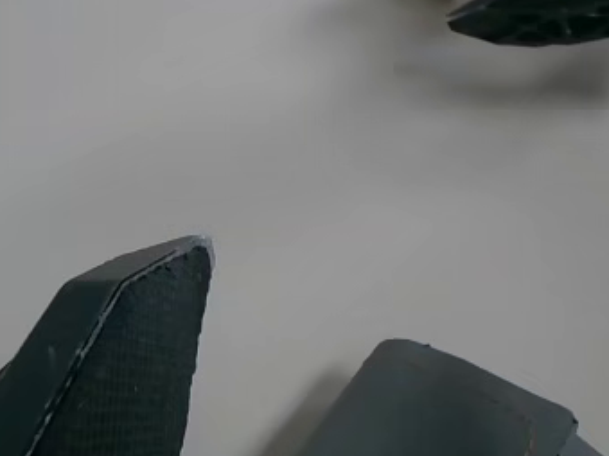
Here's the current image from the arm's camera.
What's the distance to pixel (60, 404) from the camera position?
6.5 cm
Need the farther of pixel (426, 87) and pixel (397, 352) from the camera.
pixel (426, 87)
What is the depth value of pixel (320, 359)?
18.7 cm
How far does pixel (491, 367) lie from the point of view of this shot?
18.0 cm
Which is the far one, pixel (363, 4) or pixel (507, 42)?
pixel (363, 4)
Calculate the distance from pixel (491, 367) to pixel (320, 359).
4.4 cm
